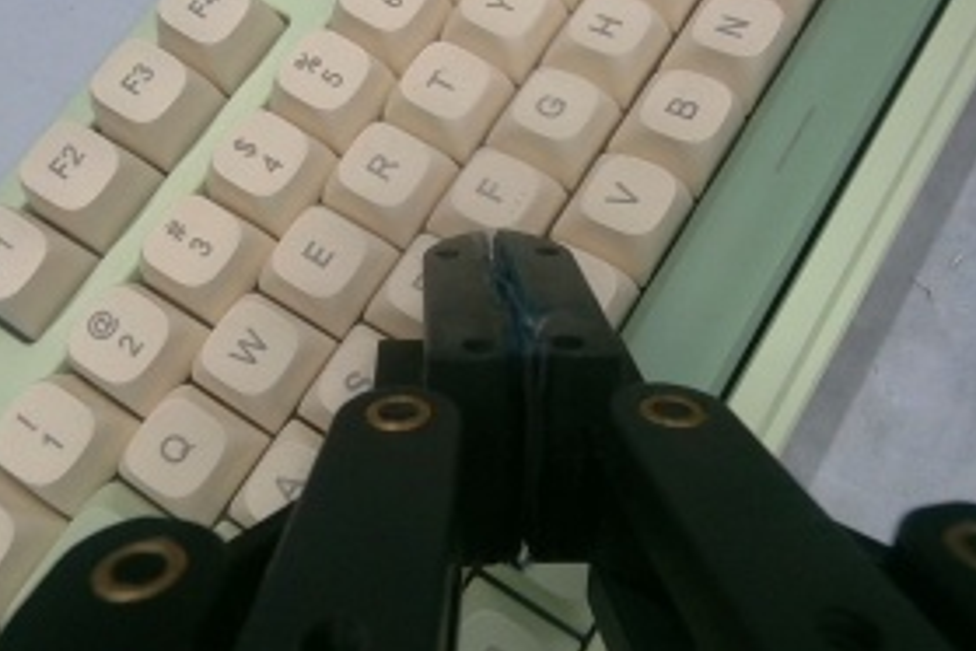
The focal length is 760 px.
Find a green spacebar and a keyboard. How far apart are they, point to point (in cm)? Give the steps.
Green spacebar: pixel (694, 320), depth ≈ 11.4 cm
Keyboard: pixel (666, 92), depth ≈ 12.6 cm
Gap across the image ≈ 3.8 cm
Depth gap = 12.6 − 11.4 = 1.2 cm
Distance = √(gap across the image² + depth gap²) = √(3.8² + 1.2²) = 4.0 cm
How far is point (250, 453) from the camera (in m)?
0.118
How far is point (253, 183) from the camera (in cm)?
12.6
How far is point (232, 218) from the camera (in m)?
0.125
